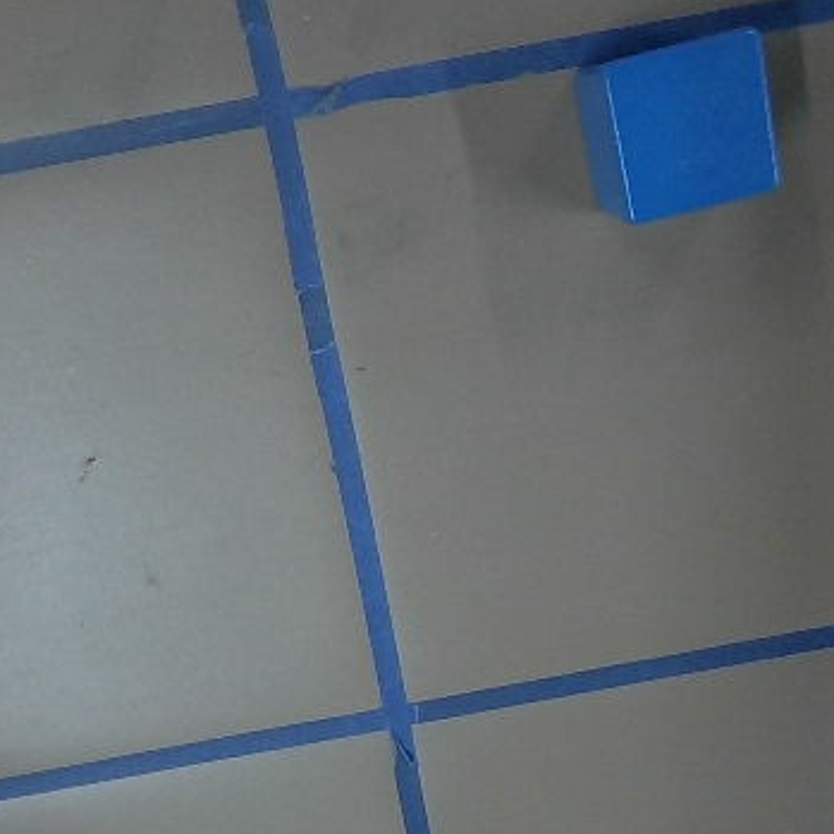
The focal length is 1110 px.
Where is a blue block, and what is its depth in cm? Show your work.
Pixel: (675, 118)
Edges: (662, 49), (701, 206)
Span in pixels = √((701 − 662)² + (206 − 49)²) = 162 px
Real span ≈ 4.9 cm
Distance from the camera = focal length × real span / span in pixels = 1110 × 4.9 / 162 = 33.6 cm
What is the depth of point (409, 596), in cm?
44.1
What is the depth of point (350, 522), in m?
0.43
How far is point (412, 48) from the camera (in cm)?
37.7
